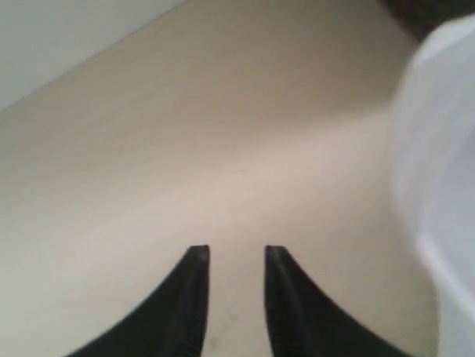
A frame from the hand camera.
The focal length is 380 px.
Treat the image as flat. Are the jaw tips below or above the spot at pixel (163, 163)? Below
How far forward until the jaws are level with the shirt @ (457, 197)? Approximately 11.3 centimetres
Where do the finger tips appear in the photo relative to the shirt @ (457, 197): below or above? Below
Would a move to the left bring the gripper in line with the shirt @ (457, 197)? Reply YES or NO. NO
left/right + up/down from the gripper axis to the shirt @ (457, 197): Right: 13.2 centimetres, down: 2.5 centimetres
